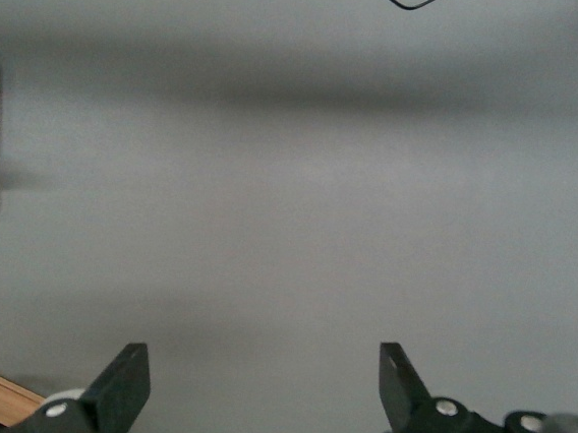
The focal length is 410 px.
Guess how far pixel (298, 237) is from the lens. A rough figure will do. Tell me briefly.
About 62 cm from the camera.
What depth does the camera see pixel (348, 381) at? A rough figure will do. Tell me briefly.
65 cm.
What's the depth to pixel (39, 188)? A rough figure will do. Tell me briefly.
Its depth is about 59 cm.
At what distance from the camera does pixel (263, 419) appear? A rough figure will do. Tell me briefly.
Somewhere near 65 cm.
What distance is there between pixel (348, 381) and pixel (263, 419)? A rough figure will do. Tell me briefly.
Roughly 15 cm.
